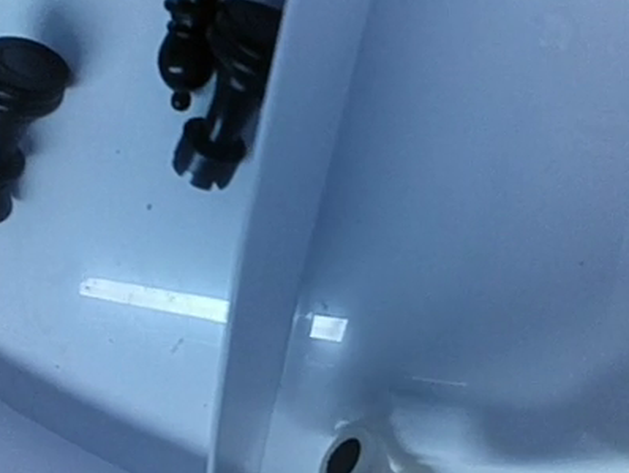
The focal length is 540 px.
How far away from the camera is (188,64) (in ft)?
0.260

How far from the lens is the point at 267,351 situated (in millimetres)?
87

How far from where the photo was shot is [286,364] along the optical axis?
0.103 metres

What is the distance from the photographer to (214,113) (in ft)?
0.262

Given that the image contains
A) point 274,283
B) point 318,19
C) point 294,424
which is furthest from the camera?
point 294,424

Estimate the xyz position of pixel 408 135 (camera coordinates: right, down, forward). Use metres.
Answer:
(0.014, -0.016, 0.081)

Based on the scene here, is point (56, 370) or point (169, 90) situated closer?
point (169, 90)

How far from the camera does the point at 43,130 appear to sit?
0.329 ft

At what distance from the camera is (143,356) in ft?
0.372

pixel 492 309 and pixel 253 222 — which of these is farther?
pixel 492 309

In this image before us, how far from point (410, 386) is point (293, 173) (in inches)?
1.98

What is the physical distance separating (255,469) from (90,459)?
5.6 cm

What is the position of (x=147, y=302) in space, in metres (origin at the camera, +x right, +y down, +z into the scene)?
(-0.035, 0.014, 0.107)

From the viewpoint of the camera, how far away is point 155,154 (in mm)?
95

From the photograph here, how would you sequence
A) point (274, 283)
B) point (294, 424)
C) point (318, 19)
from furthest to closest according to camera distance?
point (294, 424), point (274, 283), point (318, 19)

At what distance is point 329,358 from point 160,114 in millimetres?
54

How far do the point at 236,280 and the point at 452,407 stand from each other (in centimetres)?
5.5

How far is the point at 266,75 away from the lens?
0.070m

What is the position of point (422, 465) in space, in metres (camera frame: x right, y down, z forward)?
(0.022, 0.048, 0.104)

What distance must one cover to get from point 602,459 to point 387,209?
68 millimetres

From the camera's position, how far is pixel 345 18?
0.218 ft
